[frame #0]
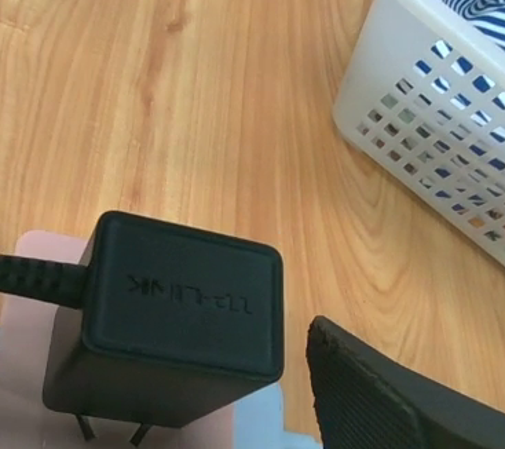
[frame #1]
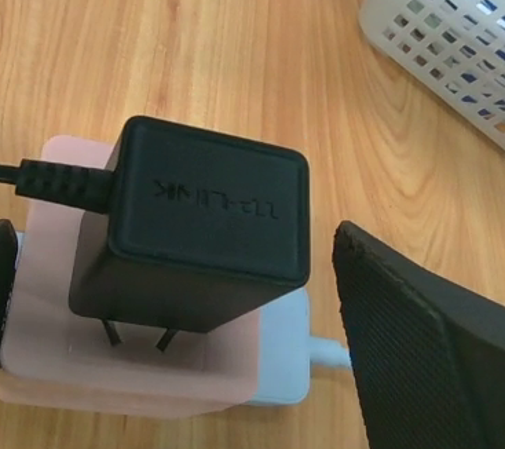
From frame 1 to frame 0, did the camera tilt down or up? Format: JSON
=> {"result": "up"}
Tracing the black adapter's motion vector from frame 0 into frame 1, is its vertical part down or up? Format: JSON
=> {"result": "up"}
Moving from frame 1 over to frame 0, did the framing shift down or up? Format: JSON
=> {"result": "up"}
